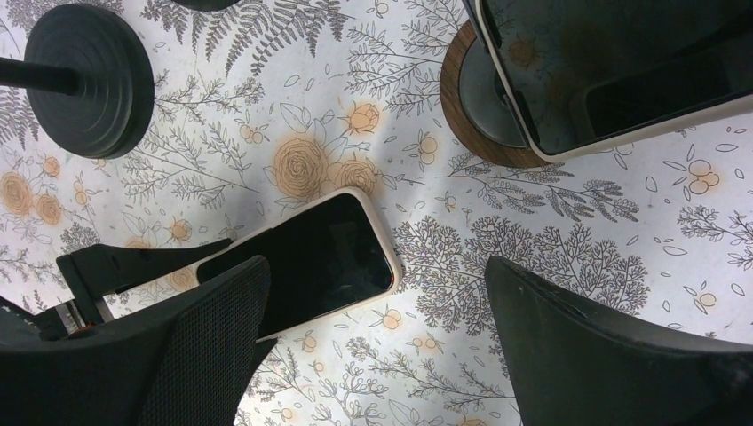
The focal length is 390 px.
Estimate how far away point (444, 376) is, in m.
0.258
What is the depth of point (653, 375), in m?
0.058
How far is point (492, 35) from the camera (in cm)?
15.2
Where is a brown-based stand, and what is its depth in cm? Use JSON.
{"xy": [505, 155], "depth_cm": 21.5}
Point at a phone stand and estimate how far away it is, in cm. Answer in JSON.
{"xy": [82, 71], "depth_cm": 27.6}
